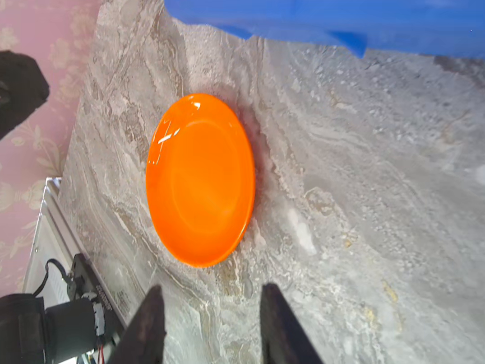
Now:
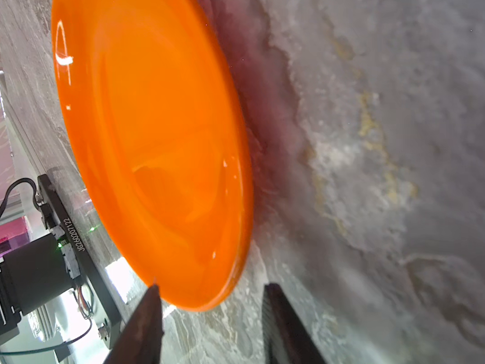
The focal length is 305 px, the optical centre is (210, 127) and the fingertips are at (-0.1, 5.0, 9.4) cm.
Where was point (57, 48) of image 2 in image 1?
[160, 133]
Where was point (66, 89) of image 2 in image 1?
[157, 151]
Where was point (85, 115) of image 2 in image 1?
[163, 172]
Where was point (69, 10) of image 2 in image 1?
[178, 117]
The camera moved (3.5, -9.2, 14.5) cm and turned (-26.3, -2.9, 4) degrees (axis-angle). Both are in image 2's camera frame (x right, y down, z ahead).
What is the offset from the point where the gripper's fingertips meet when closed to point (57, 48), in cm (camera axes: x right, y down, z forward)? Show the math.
Match in image 1: (160, 133)
Lens distortion: small
Without the rotation = (160, 133) rotated by (26.3, 2.9, -4) degrees = (167, -12)
Parallax in x = 167 - 57 = 110 px
Pixels from centre = 167 - 210 = -43 px
Depth = (focal length * move right - pixels from centre * move ahead) / parallax = (305 * 3.5 - (-43) * 14.5) / 110 = (1067.5 - (-623.5)) / 110 = 1691 / 110 = 15.4 cm
Right of the camera: about -7.8 cm
Down from the camera: about -3.8 cm
From the fingertips = (right, down, depth) - fingertips = (-7.8, -3.8, 15.4) - (-0.1, 5.0, 9.4) = (-7.7, -8.8, 6.0) cm
Would closing now pinch that exact spot? no
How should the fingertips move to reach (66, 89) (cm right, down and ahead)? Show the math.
Match in image 1: (157, 151)
Lens distortion: small
Without the rotation = (157, 151) rotated by (26.3, 2.9, -4) degrees = (167, 9)
Parallax in x = 167 - 66 = 101 px
Pixels from centre = 167 - 210 = -43 px
Depth = (focal length * move right - pixels from centre * move ahead) / parallax = (305 * 3.5 - (-43) * 14.5) / 101 = (1067.5 - (-623.5)) / 101 = 1691 / 101 = 16.7 cm
Right of the camera = (x - centre x) * depth / focal length = (66 - 210) * 16.7 / 305 = -7.9 cm
Down from the camera = (y - centre y) * depth / focal length = (89 - 127) * 16.7 / 305 = -2.1 cm
From the fingertips = (right, down, depth) - fingertips = (-7.9, -2.1, 16.7) - (-0.1, 5.0, 9.4) = (-7.8, -7.1, 7.3) cm
Would closing now pinch that exact spot? no
